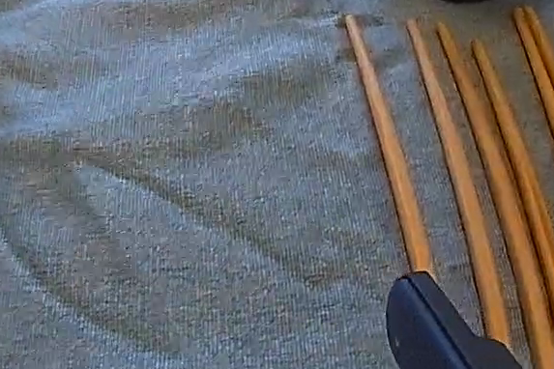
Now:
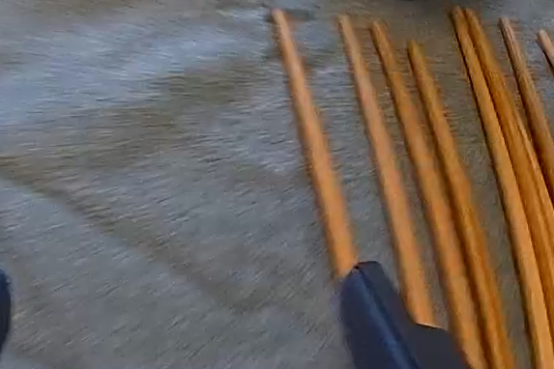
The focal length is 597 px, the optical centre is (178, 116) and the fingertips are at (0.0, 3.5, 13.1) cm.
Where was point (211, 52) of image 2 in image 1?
[287, 54]
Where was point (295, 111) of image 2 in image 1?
[367, 104]
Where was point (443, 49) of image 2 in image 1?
[505, 47]
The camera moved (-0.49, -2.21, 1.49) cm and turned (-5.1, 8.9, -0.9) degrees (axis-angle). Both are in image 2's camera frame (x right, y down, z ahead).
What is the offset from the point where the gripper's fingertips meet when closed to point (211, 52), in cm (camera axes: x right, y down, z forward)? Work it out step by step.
In image 1: (287, 54)
Lens distortion: small
Without the rotation = (287, 54) rotated by (5.1, -8.9, 0.9) degrees = (195, 2)
Disparity in y = 2 − 52 = -50 px
Pixels from centre = 2 − 116 = -114 px
Depth = (focal length × move down − pixels from centre × move ahead) / disparity = (597 × (-2.21) − (-114) × 1.49) / (-50) = (-1319.37 − (-169.86)) / (-50) = -1149.51 / (-50) = 23.0 cm
Right of the camera = (x − centre x) × depth / focal length = (211 − 178) × 23.0 / 597 = 1.3 cm
Down from the camera = (y − centre y) × depth / focal length = (52 − 116) × 23.0 / 597 = -2.5 cm
From the fingertips = (right, down, depth) − fingertips = (1.3, -2.5, 23.0) − (0.0, 3.5, 13.1) = (1.3, -6.0, 9.9) cm
Between the fingers? no
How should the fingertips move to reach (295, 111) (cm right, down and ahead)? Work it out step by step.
In image 1: (367, 104)
Lens distortion: small
Without the rotation = (367, 104) rotated by (5.1, -8.9, 0.9) degrees = (270, 54)
Disparity in y = 54 − 111 = -57 px
Pixels from centre = 54 − 116 = -62 px
Depth = (focal length × move down − pixels from centre × move ahead) / disparity = (597 × (-2.21) − (-62) × 1.49) / (-57) = (-1319.37 − (-92.38)) / (-57) = -1226.99 / (-57) = 21.5 cm
Right of the camera = (x − centre x) × depth / focal length = (295 − 178) × 21.5 / 597 = 4.2 cm
Down from the camera = (y − centre y) × depth / focal length = (111 − 116) × 21.5 / 597 = -0.2 cm
From the fingertips = (right, down, depth) − fingertips = (4.2, -0.2, 21.5) − (0.0, 3.5, 13.1) = (4.2, -3.7, 8.4) cm
Between the fingers? no
